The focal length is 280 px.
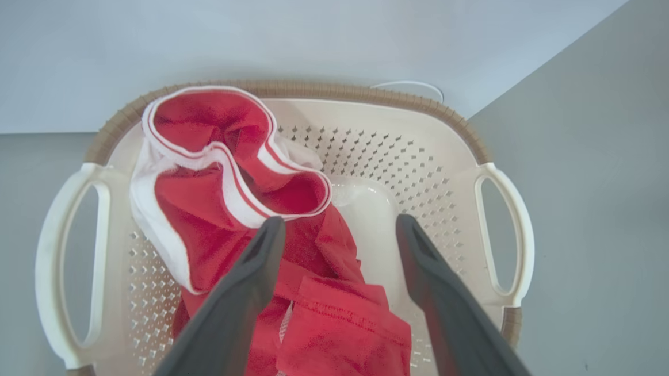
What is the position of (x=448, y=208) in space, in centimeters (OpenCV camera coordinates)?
(10.7, 1.9, 26.3)

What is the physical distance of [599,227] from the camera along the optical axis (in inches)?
16.33

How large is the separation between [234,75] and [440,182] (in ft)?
0.665

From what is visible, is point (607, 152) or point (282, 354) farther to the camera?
point (607, 152)

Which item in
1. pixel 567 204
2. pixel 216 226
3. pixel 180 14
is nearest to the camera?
pixel 180 14

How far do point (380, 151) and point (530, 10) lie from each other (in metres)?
0.164

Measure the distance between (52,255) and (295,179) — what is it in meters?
0.147

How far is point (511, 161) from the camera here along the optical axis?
405 millimetres

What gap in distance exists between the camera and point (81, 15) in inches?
5.66

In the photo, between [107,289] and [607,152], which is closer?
[107,289]

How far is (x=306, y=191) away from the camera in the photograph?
234mm

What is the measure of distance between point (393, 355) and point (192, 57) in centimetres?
23.3

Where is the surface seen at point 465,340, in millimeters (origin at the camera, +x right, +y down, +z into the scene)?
(28, 32, 59)

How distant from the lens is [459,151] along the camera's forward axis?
0.777 ft

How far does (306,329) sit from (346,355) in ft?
0.090

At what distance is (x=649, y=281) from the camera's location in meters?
0.414

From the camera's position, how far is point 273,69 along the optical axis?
204 millimetres

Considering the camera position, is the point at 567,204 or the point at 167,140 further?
the point at 567,204

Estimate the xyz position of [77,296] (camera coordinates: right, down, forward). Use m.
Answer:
(-0.247, 0.105, 0.266)

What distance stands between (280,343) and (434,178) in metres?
0.193

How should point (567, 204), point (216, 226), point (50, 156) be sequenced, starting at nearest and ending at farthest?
point (216, 226)
point (50, 156)
point (567, 204)

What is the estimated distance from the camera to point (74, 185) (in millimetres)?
157

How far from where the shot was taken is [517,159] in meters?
0.408
